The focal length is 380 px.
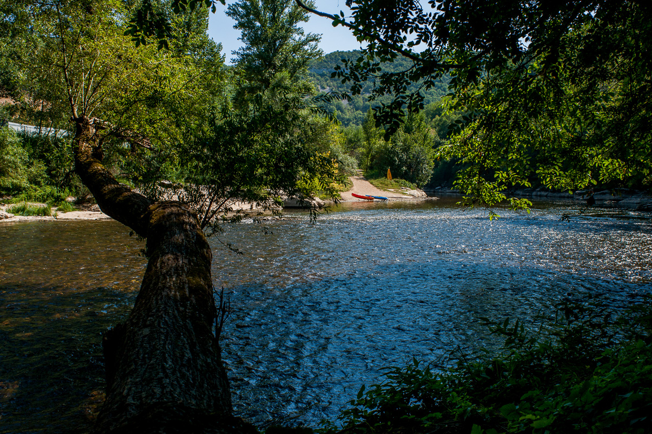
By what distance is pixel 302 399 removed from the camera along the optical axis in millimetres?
4746

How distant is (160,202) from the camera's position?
7.36 metres

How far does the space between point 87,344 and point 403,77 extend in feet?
21.4

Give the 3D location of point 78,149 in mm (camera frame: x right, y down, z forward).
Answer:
(-6241, -1705, 9484)

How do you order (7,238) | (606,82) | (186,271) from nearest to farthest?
(186,271), (606,82), (7,238)

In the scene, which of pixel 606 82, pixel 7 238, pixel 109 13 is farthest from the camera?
pixel 7 238

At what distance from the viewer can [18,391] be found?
468 cm

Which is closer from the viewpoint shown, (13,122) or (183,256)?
(183,256)

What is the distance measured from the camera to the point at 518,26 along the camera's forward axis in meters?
5.65

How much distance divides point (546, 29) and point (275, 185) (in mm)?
5773

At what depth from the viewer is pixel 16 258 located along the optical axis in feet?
39.8

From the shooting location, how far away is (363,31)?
5133mm

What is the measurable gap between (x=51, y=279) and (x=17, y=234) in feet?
29.0

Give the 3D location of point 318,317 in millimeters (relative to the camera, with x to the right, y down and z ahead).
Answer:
(-143, 2036, 7625)

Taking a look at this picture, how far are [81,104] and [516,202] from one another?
1215 cm

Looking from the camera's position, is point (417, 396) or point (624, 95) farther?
point (624, 95)

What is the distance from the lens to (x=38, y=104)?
79.2 feet

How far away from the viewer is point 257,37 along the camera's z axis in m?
41.7

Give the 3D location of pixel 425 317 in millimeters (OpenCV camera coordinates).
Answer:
(1971, 2004, 7465)

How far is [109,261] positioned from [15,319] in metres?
5.01

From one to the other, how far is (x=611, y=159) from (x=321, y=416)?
7935mm

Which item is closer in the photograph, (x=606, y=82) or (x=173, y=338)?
(x=173, y=338)

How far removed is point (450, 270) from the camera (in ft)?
37.5
